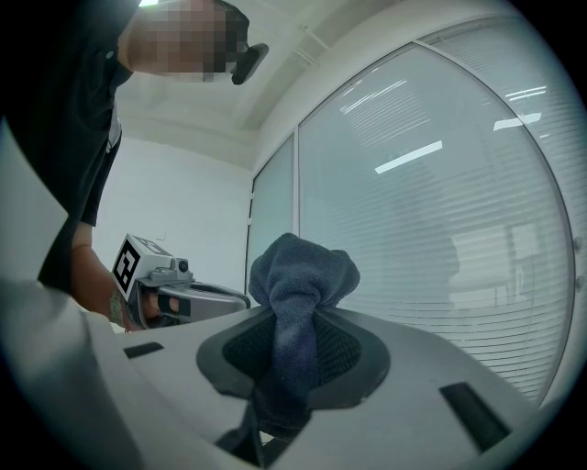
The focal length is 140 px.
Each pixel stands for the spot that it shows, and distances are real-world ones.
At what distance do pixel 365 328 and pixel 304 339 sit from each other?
4.5 cm

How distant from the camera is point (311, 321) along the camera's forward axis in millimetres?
89

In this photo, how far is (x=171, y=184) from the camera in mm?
1116

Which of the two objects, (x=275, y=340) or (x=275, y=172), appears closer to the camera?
(x=275, y=340)

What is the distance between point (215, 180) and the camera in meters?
1.413

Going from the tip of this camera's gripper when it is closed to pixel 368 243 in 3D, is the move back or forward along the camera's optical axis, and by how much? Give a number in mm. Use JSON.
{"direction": "forward", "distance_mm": 354}

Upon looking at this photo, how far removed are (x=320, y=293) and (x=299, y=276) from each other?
2.1 centimetres

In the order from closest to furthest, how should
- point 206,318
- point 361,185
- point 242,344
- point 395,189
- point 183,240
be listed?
point 242,344 < point 206,318 < point 395,189 < point 361,185 < point 183,240

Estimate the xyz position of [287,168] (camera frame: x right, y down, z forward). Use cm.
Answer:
(-6.0, -51.7, 101.5)

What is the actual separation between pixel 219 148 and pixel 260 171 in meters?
0.698

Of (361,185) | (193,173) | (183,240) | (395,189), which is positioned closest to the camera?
(395,189)

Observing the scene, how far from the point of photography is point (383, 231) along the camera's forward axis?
1.374 ft

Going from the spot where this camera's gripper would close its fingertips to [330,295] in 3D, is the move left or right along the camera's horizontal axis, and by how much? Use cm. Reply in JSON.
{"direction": "right", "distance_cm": 3.4}

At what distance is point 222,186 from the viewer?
1.445m

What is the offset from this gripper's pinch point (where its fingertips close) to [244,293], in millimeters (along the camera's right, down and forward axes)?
(-536, 572, 1256)

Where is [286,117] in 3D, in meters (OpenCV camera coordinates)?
(-0.091, -1.226, 1.195)

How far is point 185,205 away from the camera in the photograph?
1.182 metres

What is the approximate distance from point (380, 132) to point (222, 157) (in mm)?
1775

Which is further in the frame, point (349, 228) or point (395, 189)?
point (349, 228)

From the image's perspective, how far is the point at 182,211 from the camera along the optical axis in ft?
3.773

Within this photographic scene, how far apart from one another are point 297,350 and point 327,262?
68 mm

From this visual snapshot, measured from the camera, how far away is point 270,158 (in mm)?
1345

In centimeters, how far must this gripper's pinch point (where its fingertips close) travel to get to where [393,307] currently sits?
43.5

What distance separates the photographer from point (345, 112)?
1.982ft

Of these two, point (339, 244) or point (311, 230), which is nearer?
point (339, 244)

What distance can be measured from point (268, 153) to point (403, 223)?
4.784 feet

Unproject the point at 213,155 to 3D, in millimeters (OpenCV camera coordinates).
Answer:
(-1032, -997, 1450)
